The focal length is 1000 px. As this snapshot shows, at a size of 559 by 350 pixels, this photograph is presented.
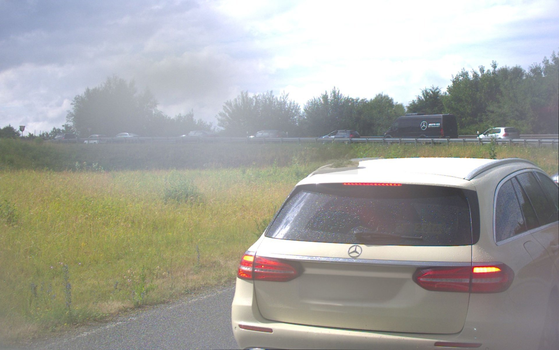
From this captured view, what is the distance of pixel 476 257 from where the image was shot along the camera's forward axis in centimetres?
533

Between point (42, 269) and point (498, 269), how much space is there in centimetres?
916

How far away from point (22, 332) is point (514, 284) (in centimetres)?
496

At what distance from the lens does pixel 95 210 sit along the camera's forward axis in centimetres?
2261

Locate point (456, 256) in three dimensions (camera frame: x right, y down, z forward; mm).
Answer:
(957, 449, 5342)

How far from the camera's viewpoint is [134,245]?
52.1ft

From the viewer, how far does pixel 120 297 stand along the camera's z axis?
10778 millimetres

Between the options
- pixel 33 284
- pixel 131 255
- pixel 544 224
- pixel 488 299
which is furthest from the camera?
pixel 131 255

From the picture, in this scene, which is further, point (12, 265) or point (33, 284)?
point (12, 265)

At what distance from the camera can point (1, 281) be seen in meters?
12.6

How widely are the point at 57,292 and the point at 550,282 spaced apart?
6131 millimetres

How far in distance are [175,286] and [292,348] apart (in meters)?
5.85

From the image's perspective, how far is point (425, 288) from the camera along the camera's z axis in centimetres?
531

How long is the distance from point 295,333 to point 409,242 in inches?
33.7

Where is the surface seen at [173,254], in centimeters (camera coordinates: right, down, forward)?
(-158, 125, 1505)

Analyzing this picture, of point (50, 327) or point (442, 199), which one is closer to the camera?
point (442, 199)

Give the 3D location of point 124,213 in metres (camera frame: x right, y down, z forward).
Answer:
(-3.21, 0.88, 20.90)

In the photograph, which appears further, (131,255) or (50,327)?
(131,255)

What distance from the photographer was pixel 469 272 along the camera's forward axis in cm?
529

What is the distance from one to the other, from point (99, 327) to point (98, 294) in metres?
2.83

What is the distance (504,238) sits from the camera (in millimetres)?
5280

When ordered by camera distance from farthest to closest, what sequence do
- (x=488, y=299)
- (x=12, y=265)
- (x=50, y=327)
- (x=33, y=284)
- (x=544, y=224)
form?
1. (x=12, y=265)
2. (x=33, y=284)
3. (x=50, y=327)
4. (x=544, y=224)
5. (x=488, y=299)

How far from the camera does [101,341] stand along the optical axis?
26.8 feet
